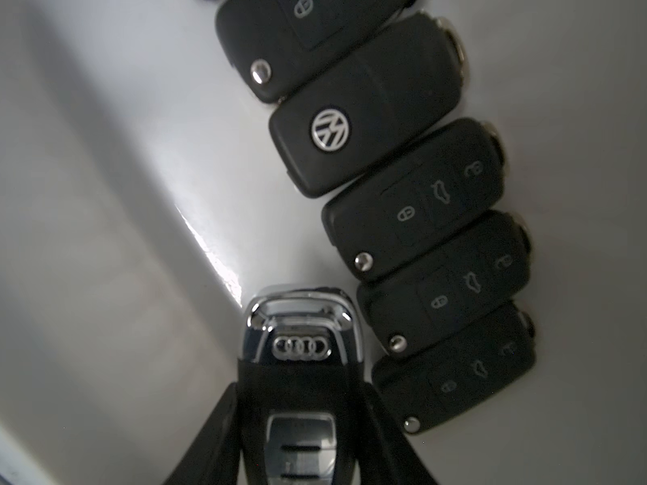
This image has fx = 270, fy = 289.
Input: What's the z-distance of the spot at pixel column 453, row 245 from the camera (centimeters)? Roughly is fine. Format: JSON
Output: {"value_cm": 10}
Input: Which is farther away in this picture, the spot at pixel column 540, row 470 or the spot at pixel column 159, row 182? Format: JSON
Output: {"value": "spot at pixel column 540, row 470"}
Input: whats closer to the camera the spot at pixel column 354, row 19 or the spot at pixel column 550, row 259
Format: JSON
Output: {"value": "spot at pixel column 354, row 19"}
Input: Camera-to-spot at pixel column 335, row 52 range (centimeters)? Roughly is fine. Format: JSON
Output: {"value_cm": 9}
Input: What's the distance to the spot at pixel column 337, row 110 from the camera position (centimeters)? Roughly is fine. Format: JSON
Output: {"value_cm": 9}
